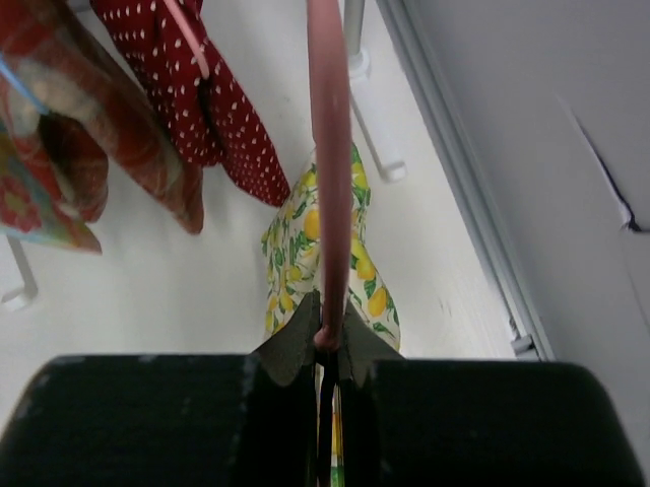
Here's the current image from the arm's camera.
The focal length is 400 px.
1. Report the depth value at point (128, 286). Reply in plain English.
I'd estimate 50.5 cm.
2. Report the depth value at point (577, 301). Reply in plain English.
I'd estimate 49.3 cm.
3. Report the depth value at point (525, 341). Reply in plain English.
I'd estimate 52.9 cm.
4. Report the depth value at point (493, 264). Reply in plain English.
I'd estimate 54.7 cm.
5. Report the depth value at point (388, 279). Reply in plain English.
I'd estimate 53.0 cm.
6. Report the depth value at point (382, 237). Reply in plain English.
I'd estimate 54.0 cm.
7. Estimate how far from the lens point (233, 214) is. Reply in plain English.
Roughly 53.2 cm.
